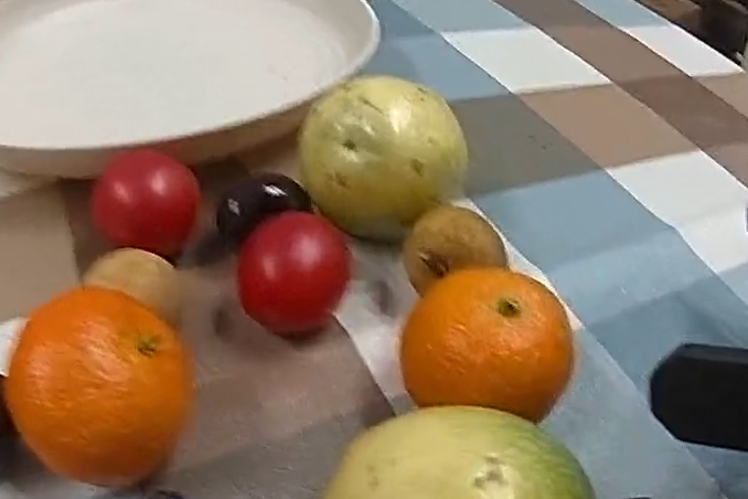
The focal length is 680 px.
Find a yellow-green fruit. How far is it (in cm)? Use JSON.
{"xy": [384, 147], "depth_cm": 21.8}
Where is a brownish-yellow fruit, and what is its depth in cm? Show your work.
Position in the image: (451, 236)
Opposite edges: (403, 258), (496, 229)
Apparent size = sqrt((496 - 403)**2 + (258 - 229)**2) = 97 px
Physical size ~ 3.2 cm
Distance = focal length * physical size / apparent size = 680 * 3.2 / 97 = 22.4 cm
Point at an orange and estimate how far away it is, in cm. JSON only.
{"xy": [96, 391], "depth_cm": 14.9}
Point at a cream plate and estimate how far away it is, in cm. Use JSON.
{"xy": [194, 56], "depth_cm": 32.9}
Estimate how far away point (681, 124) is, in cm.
37.0
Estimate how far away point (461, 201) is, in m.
0.281
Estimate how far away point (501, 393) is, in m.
0.175
